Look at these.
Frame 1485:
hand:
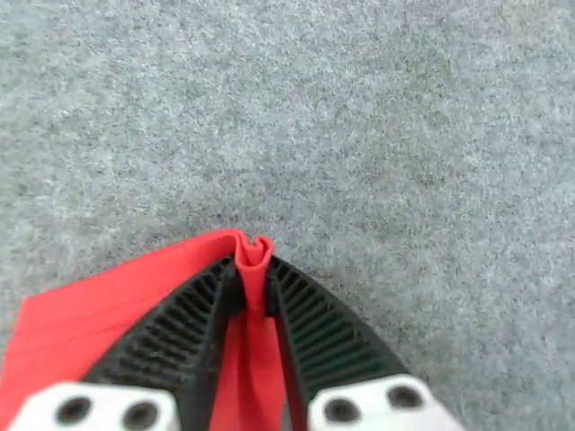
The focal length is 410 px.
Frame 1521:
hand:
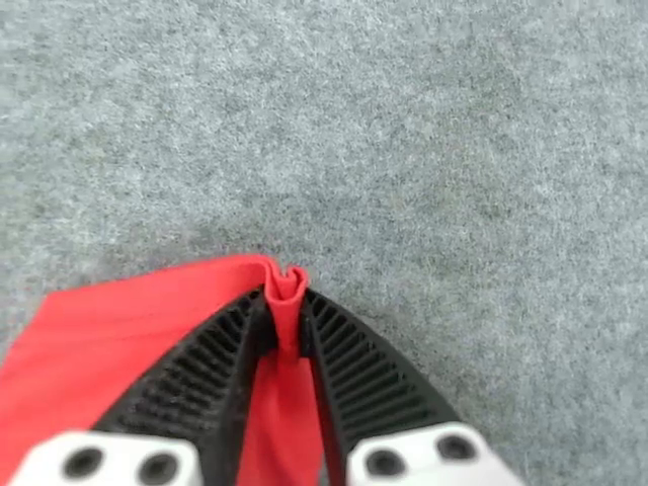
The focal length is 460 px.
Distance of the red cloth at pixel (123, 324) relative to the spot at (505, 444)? 13.9 centimeters
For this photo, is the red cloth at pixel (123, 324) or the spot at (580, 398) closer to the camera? The red cloth at pixel (123, 324)
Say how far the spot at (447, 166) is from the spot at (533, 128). 4.3 centimeters
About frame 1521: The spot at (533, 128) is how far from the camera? 19.2 centimeters
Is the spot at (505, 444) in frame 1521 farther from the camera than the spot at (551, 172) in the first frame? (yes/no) No
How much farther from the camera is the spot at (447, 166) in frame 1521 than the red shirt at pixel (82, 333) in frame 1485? 4.1 centimeters
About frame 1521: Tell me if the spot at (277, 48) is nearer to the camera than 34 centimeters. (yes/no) Yes
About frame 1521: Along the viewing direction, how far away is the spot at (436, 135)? 18.5 centimeters
